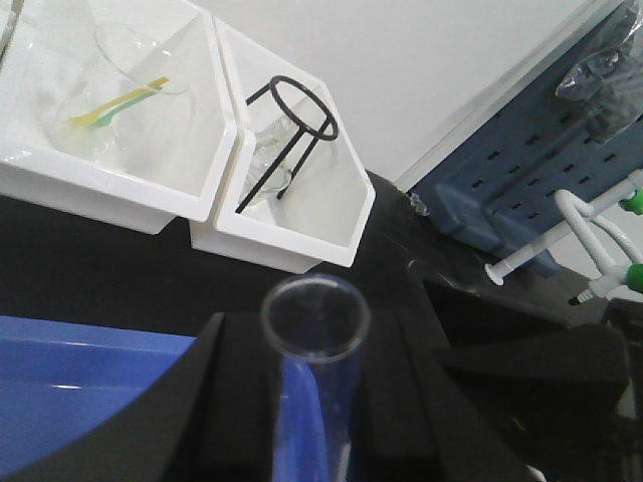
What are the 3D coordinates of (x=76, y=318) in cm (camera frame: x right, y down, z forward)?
(-14.8, 6.1, 32.3)

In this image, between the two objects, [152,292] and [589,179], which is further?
[589,179]

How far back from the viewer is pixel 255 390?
8.6 centimetres

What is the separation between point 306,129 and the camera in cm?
42.7

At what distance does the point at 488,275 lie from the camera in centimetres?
85.6

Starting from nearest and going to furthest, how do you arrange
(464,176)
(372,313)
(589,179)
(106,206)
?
(372,313) → (106,206) → (464,176) → (589,179)

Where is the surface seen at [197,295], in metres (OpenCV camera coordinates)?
(-0.088, 0.058, 0.401)

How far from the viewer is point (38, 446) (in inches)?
10.44

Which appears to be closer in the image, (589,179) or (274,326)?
(274,326)

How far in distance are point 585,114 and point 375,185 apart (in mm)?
313

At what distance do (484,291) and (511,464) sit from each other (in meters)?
0.784

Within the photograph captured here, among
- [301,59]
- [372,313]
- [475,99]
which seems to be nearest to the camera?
[372,313]

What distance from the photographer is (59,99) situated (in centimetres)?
39.7

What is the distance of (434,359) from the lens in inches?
3.60

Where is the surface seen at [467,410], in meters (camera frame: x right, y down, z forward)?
(0.025, 0.029, 0.078)

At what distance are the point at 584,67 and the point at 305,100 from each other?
0.373 metres

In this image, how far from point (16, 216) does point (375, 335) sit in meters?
0.324

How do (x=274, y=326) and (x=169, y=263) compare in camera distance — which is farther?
(x=169, y=263)

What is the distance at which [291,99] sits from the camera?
57.4cm

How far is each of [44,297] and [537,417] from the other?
0.970 ft

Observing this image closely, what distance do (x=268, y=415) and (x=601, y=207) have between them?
81.5cm

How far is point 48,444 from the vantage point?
0.269 meters

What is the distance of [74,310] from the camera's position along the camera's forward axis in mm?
325
